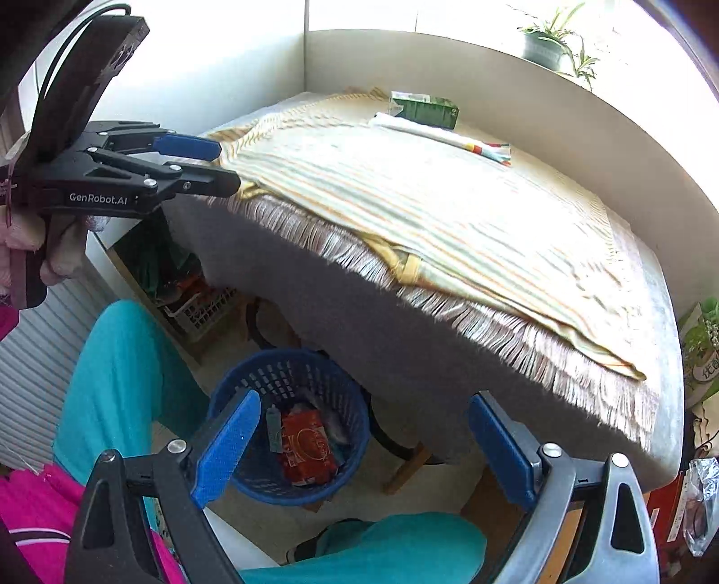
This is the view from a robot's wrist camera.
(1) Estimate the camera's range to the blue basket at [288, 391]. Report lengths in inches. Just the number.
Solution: 20.9
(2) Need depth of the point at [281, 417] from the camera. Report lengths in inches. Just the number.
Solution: 20.8
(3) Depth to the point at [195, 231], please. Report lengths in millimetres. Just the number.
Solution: 352
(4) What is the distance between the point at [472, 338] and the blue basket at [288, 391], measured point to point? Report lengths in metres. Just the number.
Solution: 0.464
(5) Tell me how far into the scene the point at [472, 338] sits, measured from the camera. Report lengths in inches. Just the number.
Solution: 6.2
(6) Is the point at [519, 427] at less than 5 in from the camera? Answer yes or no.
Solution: Yes.
